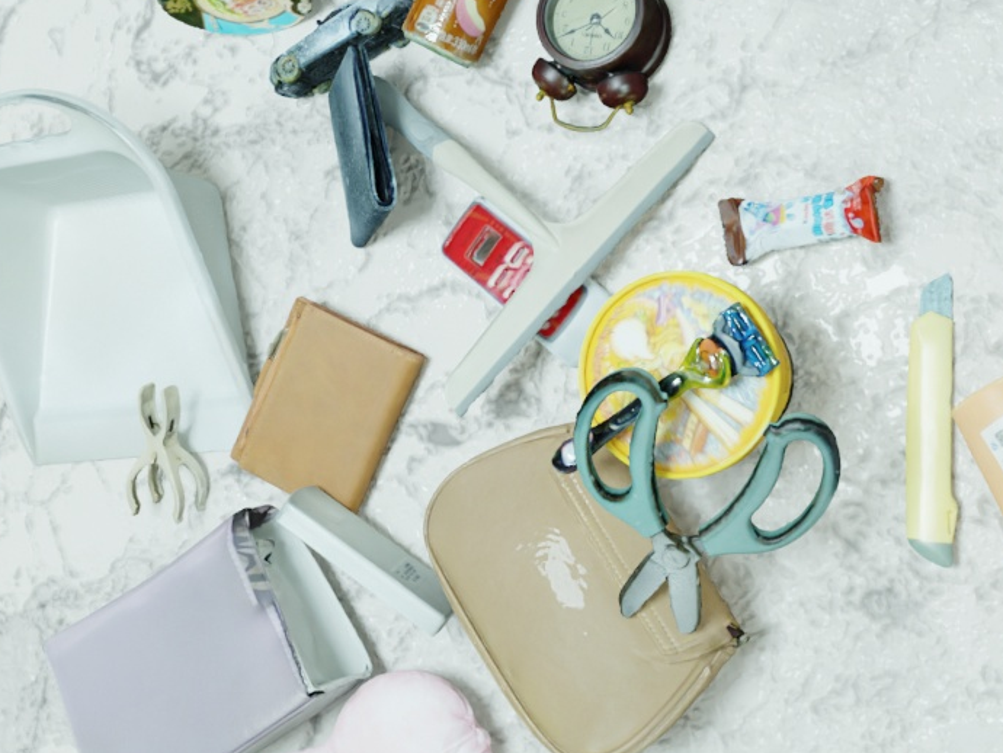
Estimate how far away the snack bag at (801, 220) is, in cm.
83.2
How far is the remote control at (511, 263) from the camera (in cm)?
90.1
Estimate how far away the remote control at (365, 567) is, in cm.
89.4
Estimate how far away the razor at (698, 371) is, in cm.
74.3
